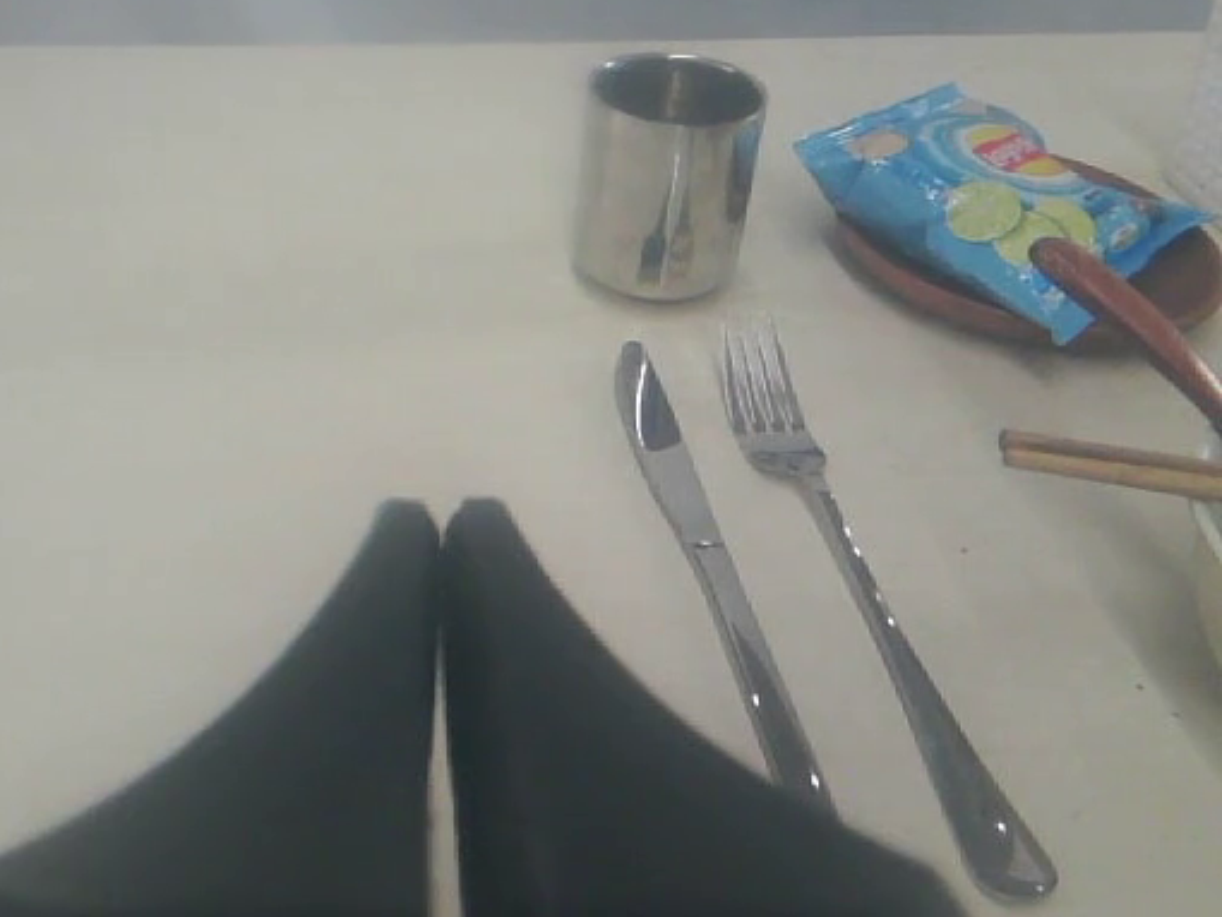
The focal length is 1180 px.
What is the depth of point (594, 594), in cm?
34.2
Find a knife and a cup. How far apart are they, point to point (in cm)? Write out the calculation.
Knife: pixel (649, 416), depth ≈ 40.5 cm
Cup: pixel (690, 147), depth ≈ 41.7 cm
Offset in the image plane ≈ 9.5 cm
Depth offset = 41.7 − 40.5 = 1.2 cm
Total distance = √(offset in the image plane² + depth offset²) = √(9.5² + 1.2²) = 9.6 cm
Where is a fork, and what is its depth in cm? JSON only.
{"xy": [1007, 860], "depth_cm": 27.8}
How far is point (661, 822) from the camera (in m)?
0.060
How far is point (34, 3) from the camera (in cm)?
96.1
